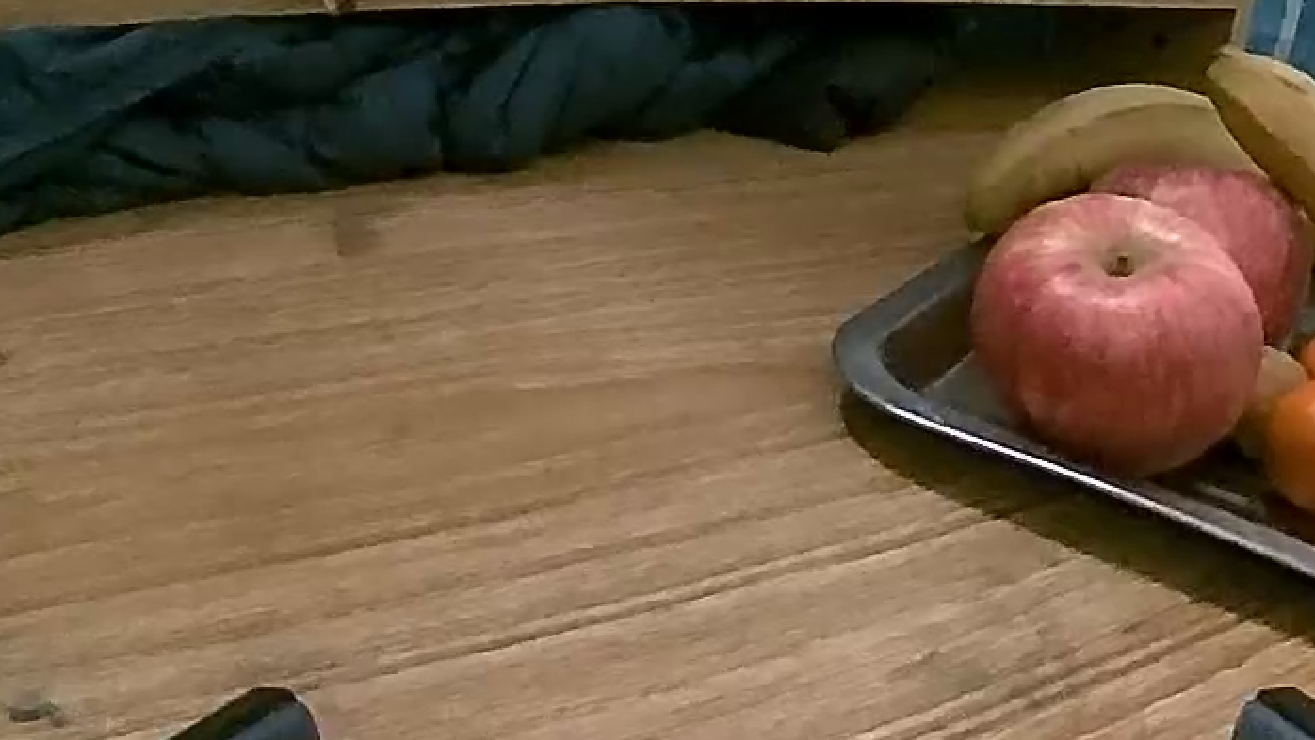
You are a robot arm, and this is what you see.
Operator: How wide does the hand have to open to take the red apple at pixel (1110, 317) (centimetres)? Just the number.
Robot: 6.4
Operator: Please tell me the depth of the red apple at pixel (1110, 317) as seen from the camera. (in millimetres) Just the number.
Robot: 286
